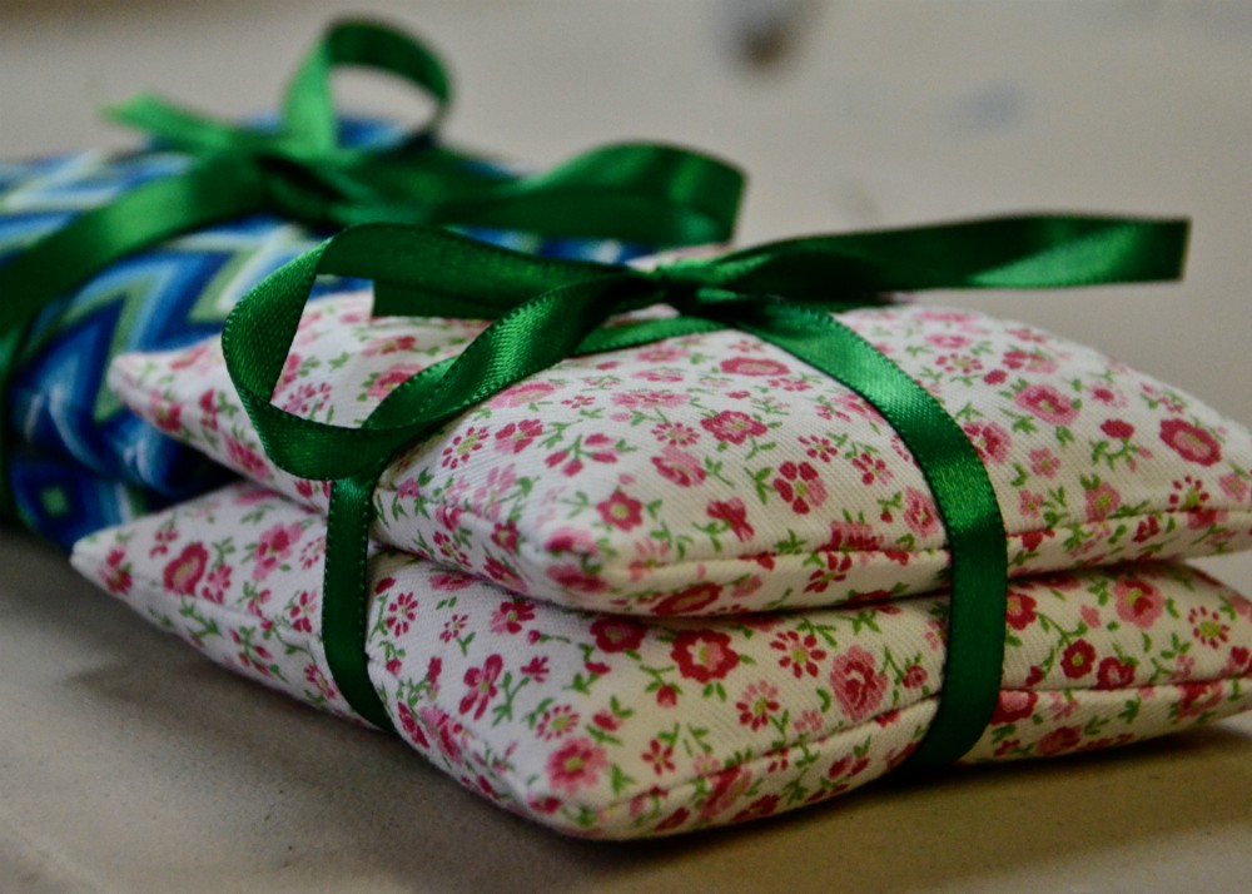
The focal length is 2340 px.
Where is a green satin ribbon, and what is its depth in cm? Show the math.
Position in the image: (704, 306)
Edges: (238, 381), (1177, 276)
Apparent size = √((1177 − 238)² + (381 − 276)²) = 945 px
True size ≈ 15.0 cm
Depth = focal length × true size / apparent size = 2340 × 15.0 / 945 = 37.1 cm
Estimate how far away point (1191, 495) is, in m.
0.36
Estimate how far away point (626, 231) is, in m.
0.48
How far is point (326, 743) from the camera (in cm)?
36.7
